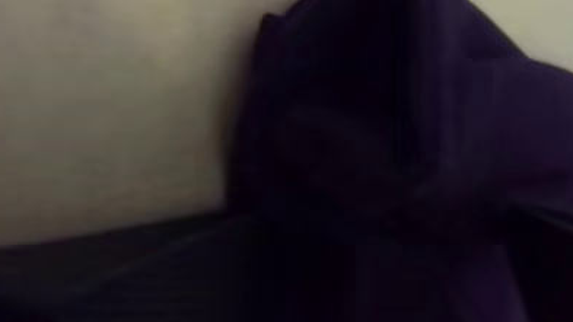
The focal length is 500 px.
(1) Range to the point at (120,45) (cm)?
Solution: From the viewpoint of this photo, the point at (120,45) is 9.6 cm away.
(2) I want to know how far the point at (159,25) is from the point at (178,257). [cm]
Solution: The point at (159,25) and the point at (178,257) sit about 5.2 cm from each other.
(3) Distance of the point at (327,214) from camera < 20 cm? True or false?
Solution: true
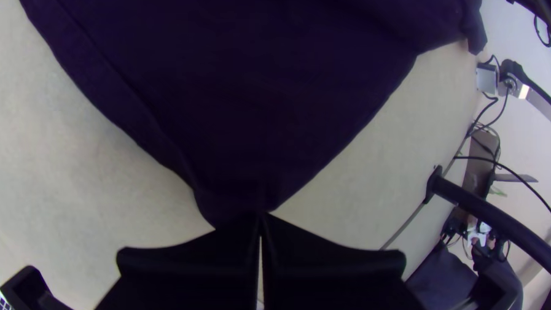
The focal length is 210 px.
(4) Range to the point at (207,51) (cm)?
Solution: From the viewpoint of this photo, the point at (207,51) is 9.7 cm away.
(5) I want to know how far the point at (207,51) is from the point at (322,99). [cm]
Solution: The point at (207,51) and the point at (322,99) sit about 7.8 cm from each other.
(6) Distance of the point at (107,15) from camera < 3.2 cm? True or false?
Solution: false
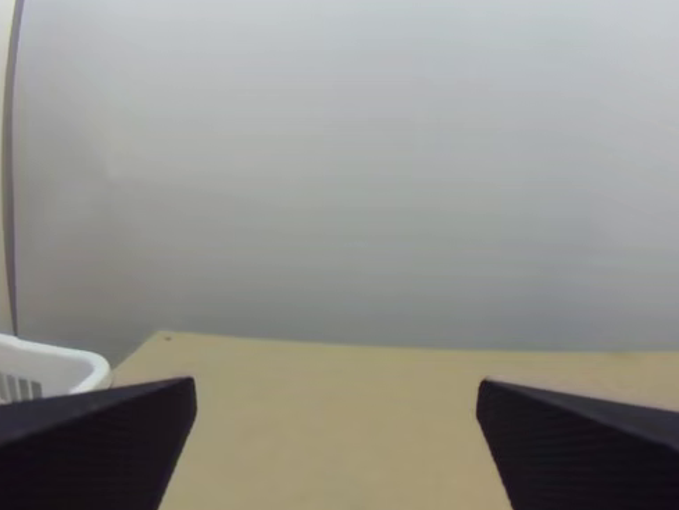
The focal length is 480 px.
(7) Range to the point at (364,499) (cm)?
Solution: From the viewpoint of this photo, the point at (364,499) is 26.1 cm away.
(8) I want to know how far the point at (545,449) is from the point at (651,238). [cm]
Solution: The point at (545,449) and the point at (651,238) sit about 73.1 cm from each other.
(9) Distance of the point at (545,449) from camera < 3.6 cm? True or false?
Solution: false
